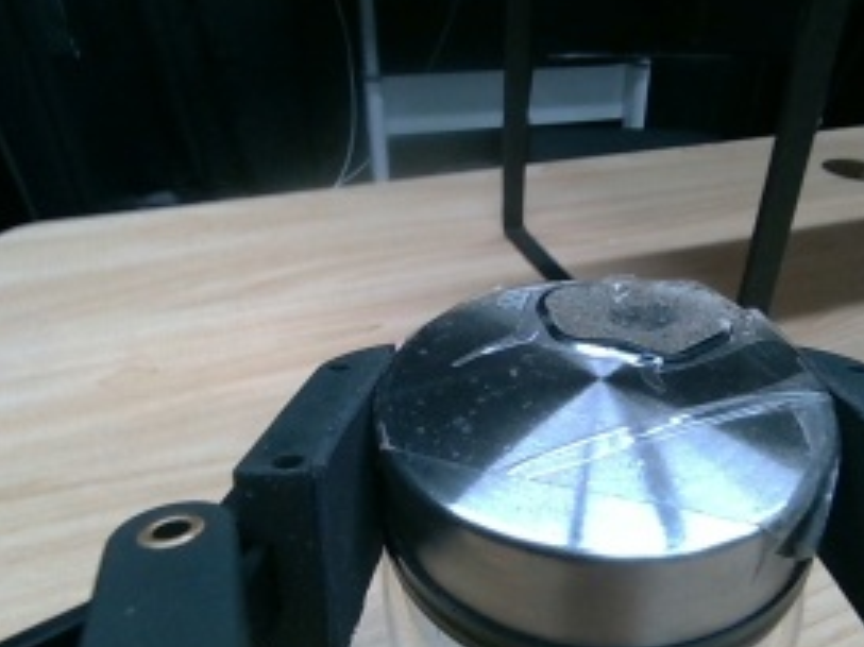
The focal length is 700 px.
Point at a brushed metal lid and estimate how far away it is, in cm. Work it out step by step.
Location: (607, 412)
Edge pixels: (388, 484), (836, 447)
Size in pixels = √((836 - 388)² + (484 - 447)²) = 450 px
True size ≈ 4.9 cm
Distance = focal length × true size / size in pixels = 700 × 4.9 / 450 = 7.6 cm
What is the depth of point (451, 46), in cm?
165.8
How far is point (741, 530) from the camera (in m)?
0.064
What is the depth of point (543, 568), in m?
0.064
